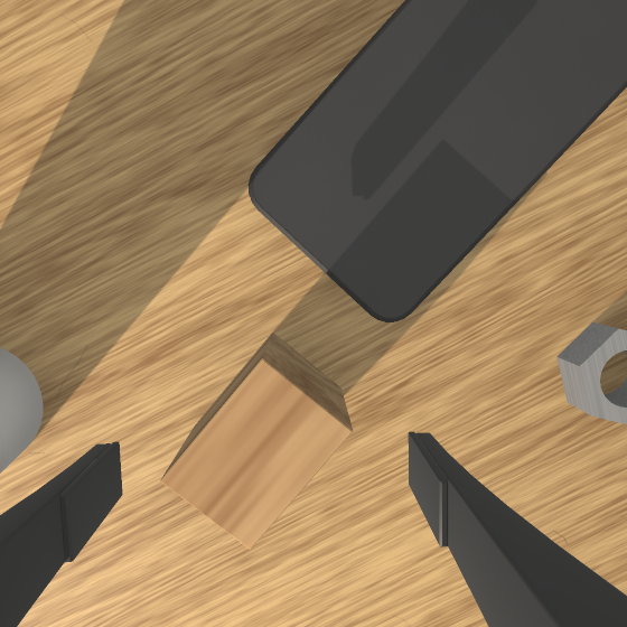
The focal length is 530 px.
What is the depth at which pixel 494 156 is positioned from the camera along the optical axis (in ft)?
0.60

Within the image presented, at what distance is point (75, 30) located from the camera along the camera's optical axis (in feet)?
0.60

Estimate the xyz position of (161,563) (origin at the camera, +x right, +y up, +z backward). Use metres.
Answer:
(-0.060, -0.099, -0.208)

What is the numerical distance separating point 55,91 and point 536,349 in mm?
199

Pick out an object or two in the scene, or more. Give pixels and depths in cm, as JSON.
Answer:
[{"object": "block", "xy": [260, 441], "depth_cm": 15.2}, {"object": "phone", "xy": [438, 138], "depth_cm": 18.3}, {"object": "nut", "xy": [587, 370], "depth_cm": 18.4}]

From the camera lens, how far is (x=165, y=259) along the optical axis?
194mm

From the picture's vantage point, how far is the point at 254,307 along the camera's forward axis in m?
0.20

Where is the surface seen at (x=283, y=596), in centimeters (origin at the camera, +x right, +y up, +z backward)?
(-1.2, -11.3, -21.1)

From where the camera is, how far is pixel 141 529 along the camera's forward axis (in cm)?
20.6

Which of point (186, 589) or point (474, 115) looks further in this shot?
point (186, 589)

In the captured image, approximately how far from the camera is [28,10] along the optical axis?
183mm

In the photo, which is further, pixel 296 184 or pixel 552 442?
pixel 552 442

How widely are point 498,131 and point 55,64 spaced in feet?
0.51

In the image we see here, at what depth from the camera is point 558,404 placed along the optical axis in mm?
203

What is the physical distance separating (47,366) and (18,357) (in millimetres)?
11

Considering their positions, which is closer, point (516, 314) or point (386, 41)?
point (386, 41)

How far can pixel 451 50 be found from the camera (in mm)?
179

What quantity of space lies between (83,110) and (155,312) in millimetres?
76
